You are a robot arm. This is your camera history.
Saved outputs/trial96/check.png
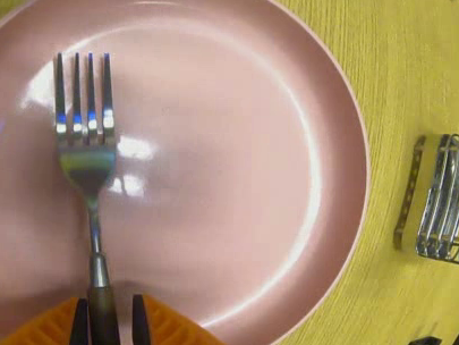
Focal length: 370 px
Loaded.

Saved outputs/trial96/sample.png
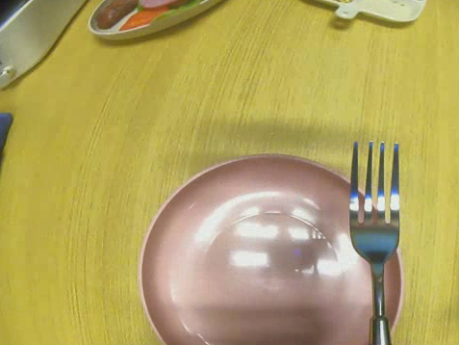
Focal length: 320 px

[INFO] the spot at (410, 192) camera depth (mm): 244
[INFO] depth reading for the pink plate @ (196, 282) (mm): 240
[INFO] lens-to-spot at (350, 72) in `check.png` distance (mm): 231
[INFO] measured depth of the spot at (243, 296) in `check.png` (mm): 181
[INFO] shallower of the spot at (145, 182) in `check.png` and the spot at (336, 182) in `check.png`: spot at (145, 182) in `check.png`
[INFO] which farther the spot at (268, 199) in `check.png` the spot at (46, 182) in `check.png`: spot at (268, 199) in `check.png`
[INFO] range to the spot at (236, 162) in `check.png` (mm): 180
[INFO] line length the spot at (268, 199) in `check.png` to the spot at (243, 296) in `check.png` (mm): 57
